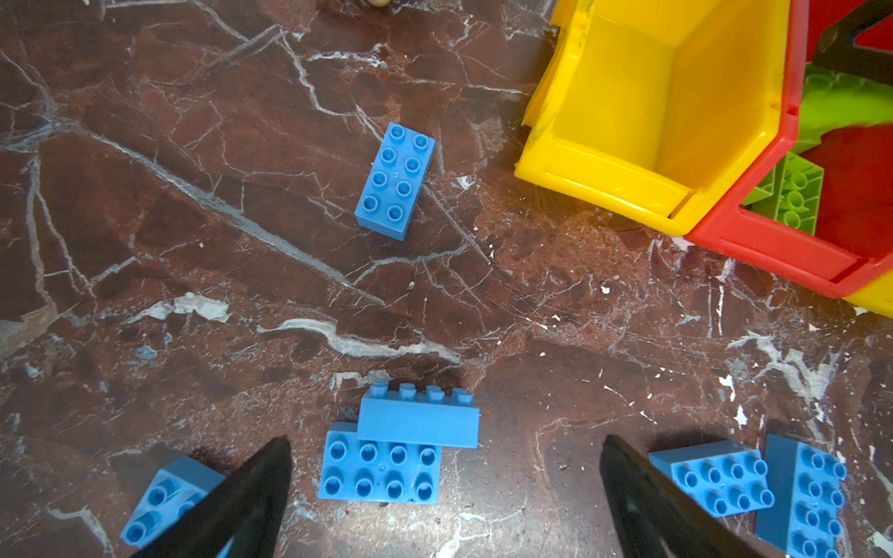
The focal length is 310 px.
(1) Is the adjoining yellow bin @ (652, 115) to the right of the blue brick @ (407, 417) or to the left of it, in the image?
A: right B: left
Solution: A
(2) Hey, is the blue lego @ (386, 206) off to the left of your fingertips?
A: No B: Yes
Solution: B
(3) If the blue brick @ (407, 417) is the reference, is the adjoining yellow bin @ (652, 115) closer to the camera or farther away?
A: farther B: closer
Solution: A
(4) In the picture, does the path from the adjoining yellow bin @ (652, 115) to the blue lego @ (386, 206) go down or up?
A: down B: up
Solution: A
